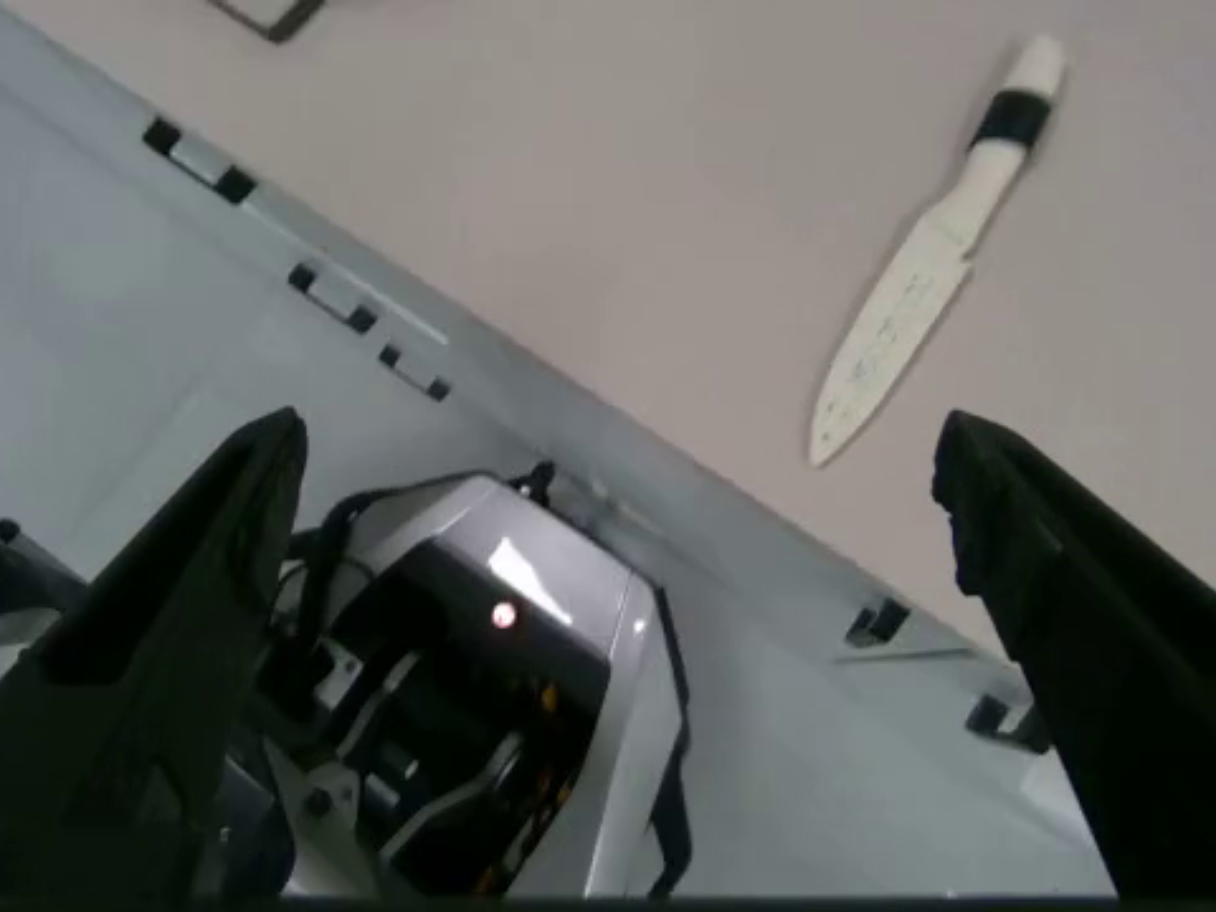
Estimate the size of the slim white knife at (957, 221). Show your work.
Actual span ≈ 19.2 cm
Edges: (810, 456), (1063, 53)
Apparent span = √((1063 − 810)² + (456 − 53)²) = 476 px
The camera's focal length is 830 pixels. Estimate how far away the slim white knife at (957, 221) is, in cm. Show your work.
Depth = focal length × actual span ÷ apparent span = 830 × 19.2 ÷ 476 = 33.5 cm
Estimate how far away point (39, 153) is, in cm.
141.8
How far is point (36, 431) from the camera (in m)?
1.353
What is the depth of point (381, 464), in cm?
121.5
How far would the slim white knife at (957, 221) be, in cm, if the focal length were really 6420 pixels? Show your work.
Depth = focal length × actual span ÷ apparent span = 6420 × 19.2 ÷ 476 = 259.0 cm
